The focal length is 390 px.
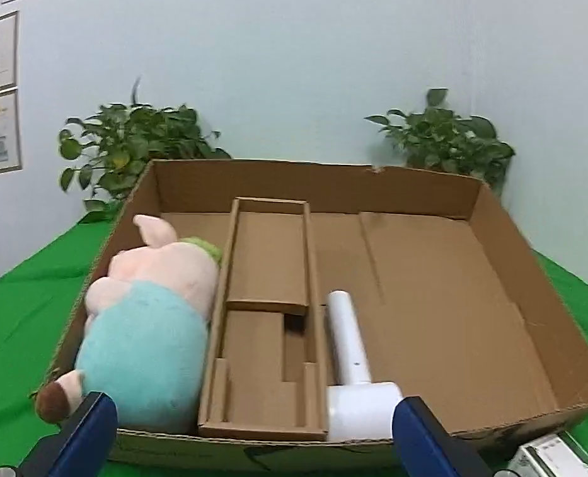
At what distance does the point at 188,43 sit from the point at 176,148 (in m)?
0.405

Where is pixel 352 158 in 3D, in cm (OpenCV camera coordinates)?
(18.6, -25.5, 120.2)

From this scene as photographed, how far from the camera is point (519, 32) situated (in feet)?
2.724

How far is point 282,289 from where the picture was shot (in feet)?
1.029

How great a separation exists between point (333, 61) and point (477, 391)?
107.3 cm

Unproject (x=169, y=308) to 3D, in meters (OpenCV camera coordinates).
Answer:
(-0.078, 0.043, 0.231)

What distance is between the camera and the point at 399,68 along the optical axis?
3.728 feet

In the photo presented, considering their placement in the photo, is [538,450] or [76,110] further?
[76,110]

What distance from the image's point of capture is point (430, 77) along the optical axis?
114.6 cm

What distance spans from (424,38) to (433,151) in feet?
1.478

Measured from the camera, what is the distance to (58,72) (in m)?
1.043

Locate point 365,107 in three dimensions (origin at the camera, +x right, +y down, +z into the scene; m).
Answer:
(0.228, -0.414, 1.165)

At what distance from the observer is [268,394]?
0.801ft

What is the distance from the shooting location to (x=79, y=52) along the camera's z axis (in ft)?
3.390

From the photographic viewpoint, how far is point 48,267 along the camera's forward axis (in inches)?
21.34

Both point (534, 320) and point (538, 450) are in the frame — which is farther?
point (534, 320)

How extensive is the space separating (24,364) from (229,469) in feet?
0.825

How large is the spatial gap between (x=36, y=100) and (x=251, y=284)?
1.237m

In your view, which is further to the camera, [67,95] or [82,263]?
[67,95]

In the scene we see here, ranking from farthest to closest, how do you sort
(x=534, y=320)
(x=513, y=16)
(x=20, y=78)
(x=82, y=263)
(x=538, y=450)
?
(x=20, y=78)
(x=513, y=16)
(x=82, y=263)
(x=534, y=320)
(x=538, y=450)

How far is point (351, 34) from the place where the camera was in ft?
3.608

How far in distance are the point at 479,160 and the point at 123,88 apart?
3.512 ft

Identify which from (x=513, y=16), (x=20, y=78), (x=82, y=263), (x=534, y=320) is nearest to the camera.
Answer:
(x=534, y=320)
